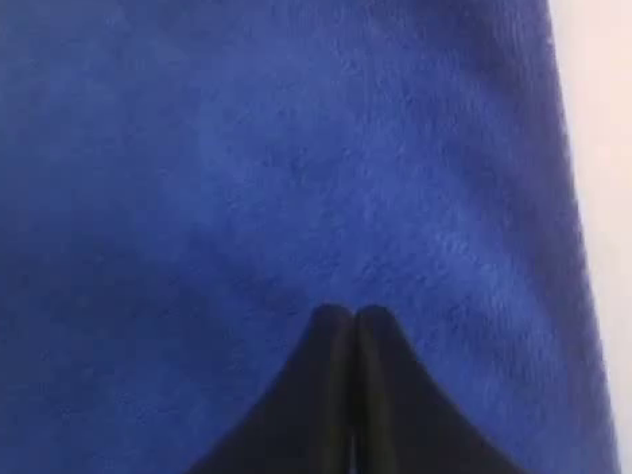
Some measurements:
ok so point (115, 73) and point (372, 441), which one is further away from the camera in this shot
point (115, 73)
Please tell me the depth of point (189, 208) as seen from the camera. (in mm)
roughly 161 mm
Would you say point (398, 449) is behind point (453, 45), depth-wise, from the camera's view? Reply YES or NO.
NO
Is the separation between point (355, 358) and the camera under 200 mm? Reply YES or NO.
YES
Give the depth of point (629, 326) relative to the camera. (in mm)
roughly 151 mm
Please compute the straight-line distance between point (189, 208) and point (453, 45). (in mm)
roughly 74 mm
